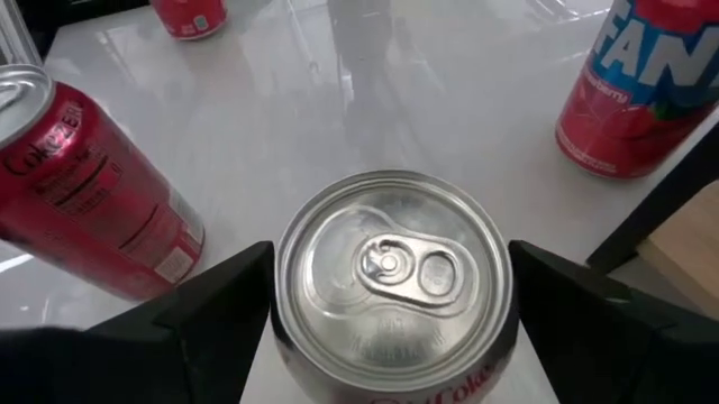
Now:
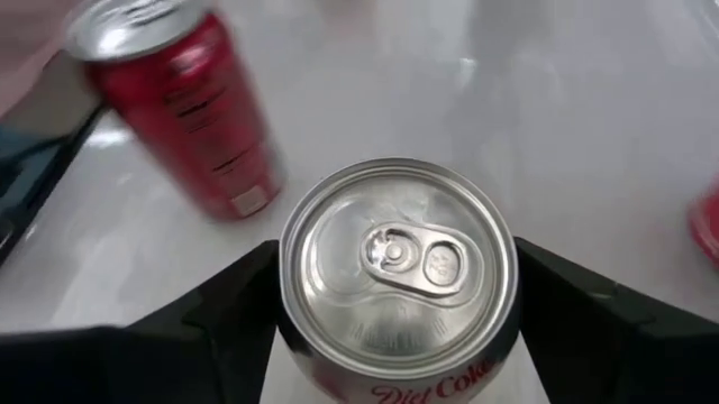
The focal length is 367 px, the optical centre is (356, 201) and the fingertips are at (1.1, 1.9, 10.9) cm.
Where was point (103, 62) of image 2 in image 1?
out of view
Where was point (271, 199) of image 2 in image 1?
[197, 256]
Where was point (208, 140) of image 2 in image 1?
[103, 219]
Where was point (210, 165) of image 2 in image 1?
[116, 243]
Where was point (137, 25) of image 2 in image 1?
out of view
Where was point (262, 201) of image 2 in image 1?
[188, 261]
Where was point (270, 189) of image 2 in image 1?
[192, 246]
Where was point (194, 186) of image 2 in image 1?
[105, 271]
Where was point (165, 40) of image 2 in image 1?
[20, 128]
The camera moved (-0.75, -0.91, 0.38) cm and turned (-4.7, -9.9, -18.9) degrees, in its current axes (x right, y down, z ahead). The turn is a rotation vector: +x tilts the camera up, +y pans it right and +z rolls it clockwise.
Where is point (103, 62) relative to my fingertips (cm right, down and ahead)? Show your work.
Match in image 1: out of view, so can't triangulate
Depth by eye ≈ 13.1 cm
Right of the camera = (x - centre x) × depth / focal length = (103 - 356) × 13.1 / 367 = -9.0 cm
Down from the camera = (y - centre y) × depth / focal length = (62 - 201) × 13.1 / 367 = -5.0 cm
From the fingertips = (right, down, depth) - fingertips = (-9.0, -5.0, 13.1) - (1.1, 1.9, 10.9) = (-10.1, -6.9, 2.2) cm
Between the fingers? no
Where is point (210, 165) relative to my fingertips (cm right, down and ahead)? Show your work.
Match in image 1: (116, 243)
Lens distortion: small
Without the rotation = (116, 243) rotated by (4.7, 9.9, 18.9) degrees = (201, 148)
Shift in y = 148 - 165 = -17 px
Pixels from centre = 148 - 201 = -53 px
Depth = (focal length × move down - pixels from centre × move ahead) / shift = (367 × (-0.91) - (-53) × 0.38) / (-17) = (-333.97 - (-20.14)) / (-17) = -313.83 / (-17) = 18.5 cm
Right of the camera = (x - centre x) × depth / focal length = (210 - 356) × 18.5 / 367 = -7.4 cm
Down from the camera = (y - centre y) × depth / focal length = (165 - 201) × 18.5 / 367 = -1.8 cm
From the fingertips = (right, down, depth) - fingertips = (-7.4, -1.8, 18.5) - (1.1, 1.9, 10.9) = (-8.5, -3.7, 7.6) cm
Between the fingers? no
